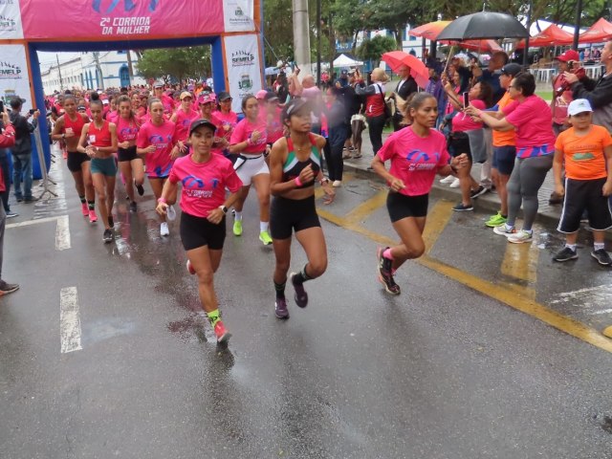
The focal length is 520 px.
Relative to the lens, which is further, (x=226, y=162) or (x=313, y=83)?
(x=313, y=83)

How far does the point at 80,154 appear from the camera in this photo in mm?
8203

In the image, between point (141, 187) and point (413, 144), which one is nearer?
point (413, 144)

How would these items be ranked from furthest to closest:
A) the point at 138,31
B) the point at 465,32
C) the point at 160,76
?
the point at 160,76 > the point at 138,31 > the point at 465,32

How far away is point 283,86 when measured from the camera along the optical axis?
14.0 meters

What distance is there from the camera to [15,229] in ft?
27.2

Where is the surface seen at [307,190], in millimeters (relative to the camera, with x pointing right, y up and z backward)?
(12, 318, -4262)

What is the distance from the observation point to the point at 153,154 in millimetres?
7395

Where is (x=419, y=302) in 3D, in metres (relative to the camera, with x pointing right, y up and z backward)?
(1.03, -0.67, -4.72)

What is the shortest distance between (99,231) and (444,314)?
544 cm

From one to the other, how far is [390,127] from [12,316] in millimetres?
13105

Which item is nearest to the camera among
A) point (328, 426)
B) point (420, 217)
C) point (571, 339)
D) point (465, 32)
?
point (328, 426)

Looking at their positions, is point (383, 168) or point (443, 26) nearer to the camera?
point (383, 168)

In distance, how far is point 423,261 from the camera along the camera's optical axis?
5.75 meters

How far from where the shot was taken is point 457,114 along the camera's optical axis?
785 centimetres

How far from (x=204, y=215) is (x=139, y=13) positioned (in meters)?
10.1

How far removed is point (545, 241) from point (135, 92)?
41.1 ft

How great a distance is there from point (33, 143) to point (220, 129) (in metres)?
7.03

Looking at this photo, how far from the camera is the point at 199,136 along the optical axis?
13.4 feet

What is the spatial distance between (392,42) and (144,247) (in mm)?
44789

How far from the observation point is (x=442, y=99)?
1005 cm

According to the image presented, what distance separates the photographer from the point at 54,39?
1207 cm

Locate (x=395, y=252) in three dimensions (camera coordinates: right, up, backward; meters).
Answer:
(0.82, -0.22, -4.76)
